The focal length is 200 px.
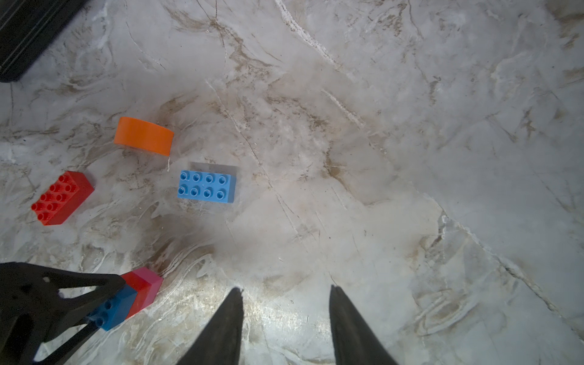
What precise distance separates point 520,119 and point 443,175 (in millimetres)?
106

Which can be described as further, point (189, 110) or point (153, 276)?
point (189, 110)

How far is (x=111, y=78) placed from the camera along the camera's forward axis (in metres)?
0.297

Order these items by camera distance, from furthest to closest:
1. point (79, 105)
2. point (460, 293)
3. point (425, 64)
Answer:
point (79, 105)
point (425, 64)
point (460, 293)

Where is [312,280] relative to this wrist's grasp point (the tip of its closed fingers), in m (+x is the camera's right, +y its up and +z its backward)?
(0.028, -0.058, -0.145)

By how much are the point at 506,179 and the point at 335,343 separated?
10.81 inches

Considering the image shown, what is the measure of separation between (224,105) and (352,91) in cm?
16.7

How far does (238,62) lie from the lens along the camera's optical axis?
0.279 meters

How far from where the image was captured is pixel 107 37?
30.5 centimetres

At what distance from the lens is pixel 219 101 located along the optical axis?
0.907ft

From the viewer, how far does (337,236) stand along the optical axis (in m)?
0.242

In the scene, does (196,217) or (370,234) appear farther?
(196,217)

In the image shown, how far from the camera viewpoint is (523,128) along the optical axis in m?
0.234

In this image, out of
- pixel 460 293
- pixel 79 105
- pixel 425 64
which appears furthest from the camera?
pixel 79 105

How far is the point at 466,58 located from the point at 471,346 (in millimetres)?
304

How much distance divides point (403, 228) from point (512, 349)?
0.152m

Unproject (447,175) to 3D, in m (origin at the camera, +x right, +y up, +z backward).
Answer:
(0.185, 0.006, -0.237)

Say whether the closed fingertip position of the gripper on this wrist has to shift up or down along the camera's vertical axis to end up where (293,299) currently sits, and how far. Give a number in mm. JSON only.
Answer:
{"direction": "down", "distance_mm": 79}

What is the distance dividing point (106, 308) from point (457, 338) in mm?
363

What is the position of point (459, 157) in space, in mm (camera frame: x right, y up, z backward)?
(200, 26, -238)

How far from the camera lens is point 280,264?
0.805 ft

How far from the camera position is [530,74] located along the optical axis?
0.786 feet

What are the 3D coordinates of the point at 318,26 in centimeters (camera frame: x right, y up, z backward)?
(4.2, 19.2, -27.3)

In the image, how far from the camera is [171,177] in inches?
10.70

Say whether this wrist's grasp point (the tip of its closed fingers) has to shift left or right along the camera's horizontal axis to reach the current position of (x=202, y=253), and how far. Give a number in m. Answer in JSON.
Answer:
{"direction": "left", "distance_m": 0.107}

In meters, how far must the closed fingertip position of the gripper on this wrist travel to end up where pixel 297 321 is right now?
0.174

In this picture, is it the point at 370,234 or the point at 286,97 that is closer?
the point at 370,234
